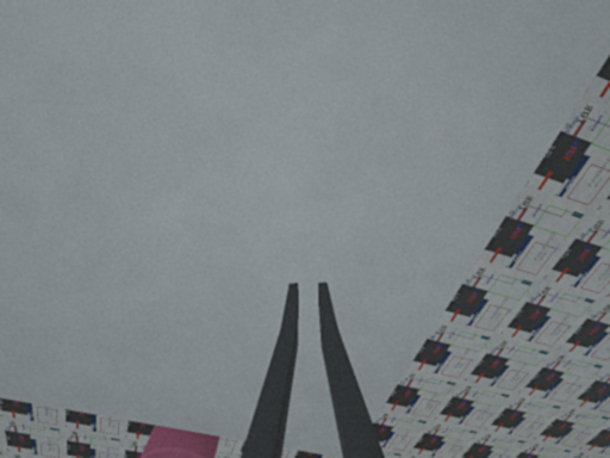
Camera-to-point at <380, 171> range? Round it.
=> 0.23m
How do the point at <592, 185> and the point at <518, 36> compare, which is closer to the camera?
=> the point at <518, 36>
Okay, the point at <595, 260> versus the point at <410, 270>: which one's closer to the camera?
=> the point at <410, 270>
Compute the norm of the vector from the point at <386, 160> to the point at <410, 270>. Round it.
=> 0.11m
